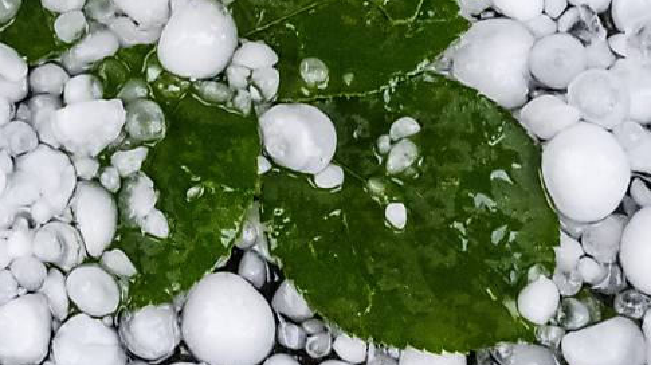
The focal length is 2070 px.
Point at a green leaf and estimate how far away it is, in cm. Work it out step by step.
Location: (438, 234)
Edges: (273, 246), (545, 199)
Apparent span = sqrt((545 - 273)**2 + (246 - 199)**2) = 276 px
Physical span ~ 3.7 cm
Distance from the camera = focal length * physical span / apparent span = 2070 * 3.7 / 276 = 27.8 cm
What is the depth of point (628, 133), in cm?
28.8
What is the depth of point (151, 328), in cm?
28.1
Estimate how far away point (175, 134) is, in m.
0.280
